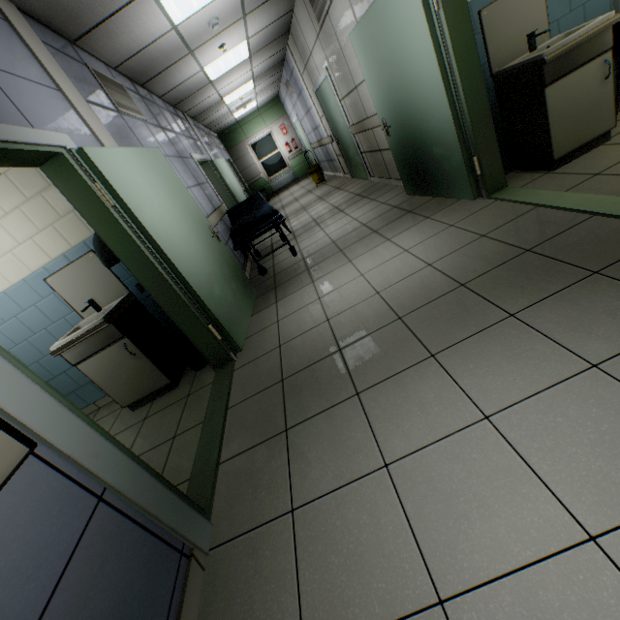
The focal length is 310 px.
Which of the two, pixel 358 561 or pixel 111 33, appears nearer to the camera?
pixel 358 561

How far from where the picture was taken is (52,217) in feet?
9.42

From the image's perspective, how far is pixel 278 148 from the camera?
1381 cm

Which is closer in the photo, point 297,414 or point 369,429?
point 369,429

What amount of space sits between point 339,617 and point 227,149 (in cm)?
1518

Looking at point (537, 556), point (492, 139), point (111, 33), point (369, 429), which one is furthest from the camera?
point (111, 33)

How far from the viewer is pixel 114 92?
12.3ft

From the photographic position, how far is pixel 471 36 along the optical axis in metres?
2.55

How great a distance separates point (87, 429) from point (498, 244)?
9.28 feet

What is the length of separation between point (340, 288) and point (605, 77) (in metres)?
2.85

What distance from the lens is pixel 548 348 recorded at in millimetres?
1508

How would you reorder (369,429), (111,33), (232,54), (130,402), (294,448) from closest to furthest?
(369,429) < (294,448) < (130,402) < (111,33) < (232,54)

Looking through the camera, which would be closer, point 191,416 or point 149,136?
point 191,416

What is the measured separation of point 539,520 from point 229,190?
832 cm

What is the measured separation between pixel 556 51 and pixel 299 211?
5.96m

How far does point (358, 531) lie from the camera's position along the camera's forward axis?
127cm

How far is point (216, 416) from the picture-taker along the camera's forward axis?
2381 mm

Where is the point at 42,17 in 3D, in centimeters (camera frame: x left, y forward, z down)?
(239, 277, -261)

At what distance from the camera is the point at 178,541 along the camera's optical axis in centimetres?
143

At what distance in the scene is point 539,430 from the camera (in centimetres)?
124

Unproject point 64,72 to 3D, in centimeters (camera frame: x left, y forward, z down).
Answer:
(221, 279, -214)

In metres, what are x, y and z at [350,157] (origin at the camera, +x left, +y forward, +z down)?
(-0.94, 7.27, -3.58)

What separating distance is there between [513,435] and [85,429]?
68.9 inches
